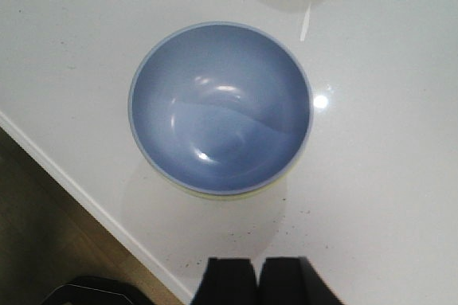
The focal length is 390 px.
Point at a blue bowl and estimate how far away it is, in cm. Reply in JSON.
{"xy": [220, 109], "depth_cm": 34.2}
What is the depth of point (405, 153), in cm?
35.5
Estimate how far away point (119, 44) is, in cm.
38.7
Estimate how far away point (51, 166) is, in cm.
34.7
